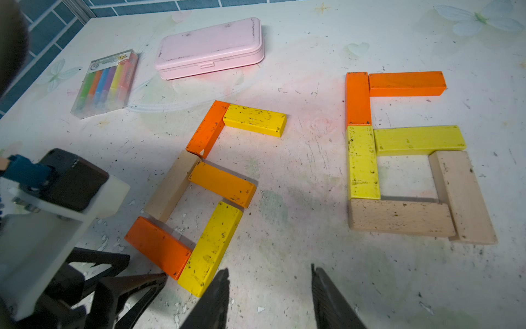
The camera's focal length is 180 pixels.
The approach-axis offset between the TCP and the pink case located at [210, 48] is 316 mm.
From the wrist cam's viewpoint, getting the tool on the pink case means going up.
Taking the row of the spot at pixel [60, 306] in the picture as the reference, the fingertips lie above it.
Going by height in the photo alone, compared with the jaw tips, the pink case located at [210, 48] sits higher.
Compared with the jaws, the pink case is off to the left.
